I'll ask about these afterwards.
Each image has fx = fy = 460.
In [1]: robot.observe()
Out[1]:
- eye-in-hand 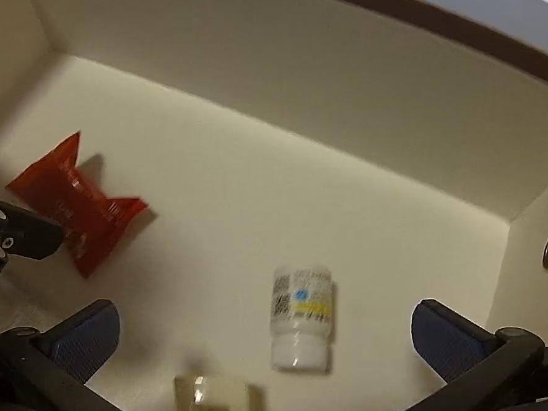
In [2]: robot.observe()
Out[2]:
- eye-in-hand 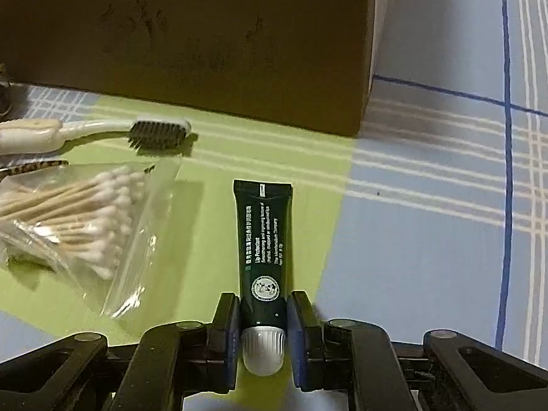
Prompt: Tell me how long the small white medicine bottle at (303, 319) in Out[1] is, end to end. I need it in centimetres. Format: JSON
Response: {"answer_cm": 4.7}

